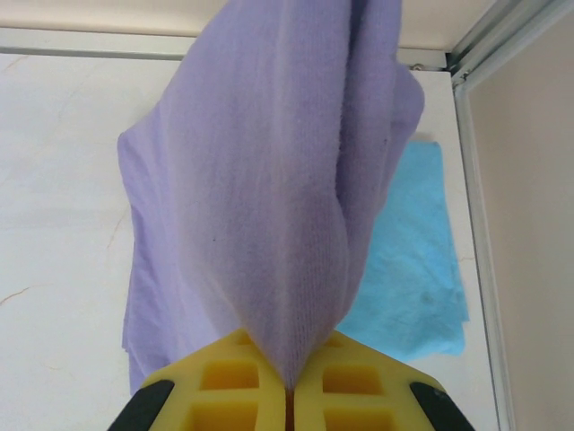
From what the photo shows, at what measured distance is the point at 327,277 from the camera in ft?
0.230

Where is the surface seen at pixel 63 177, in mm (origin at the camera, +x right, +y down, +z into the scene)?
(-194, -33, 306)

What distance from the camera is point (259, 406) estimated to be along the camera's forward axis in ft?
0.185

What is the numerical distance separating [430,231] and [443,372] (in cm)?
13.0

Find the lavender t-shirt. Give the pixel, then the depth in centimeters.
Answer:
(269, 180), 7.5 centimeters

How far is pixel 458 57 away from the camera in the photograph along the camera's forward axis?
397 millimetres

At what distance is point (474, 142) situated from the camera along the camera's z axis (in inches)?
15.36

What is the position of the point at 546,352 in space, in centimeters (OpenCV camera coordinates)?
(23.9, 12.5, 31.9)

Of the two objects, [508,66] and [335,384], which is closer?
[335,384]

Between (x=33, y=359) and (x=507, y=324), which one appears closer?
(x=33, y=359)

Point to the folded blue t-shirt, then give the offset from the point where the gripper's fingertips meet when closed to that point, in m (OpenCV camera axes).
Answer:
(413, 259), offset (0.115, 0.007, 0.226)

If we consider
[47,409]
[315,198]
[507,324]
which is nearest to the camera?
[315,198]

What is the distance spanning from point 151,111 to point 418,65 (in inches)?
11.33

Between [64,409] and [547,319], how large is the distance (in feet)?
1.380

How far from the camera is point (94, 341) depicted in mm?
286

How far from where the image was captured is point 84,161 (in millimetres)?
311

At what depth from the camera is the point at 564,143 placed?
0.305m

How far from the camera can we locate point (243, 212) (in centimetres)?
8.0

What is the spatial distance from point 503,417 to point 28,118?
51.2cm
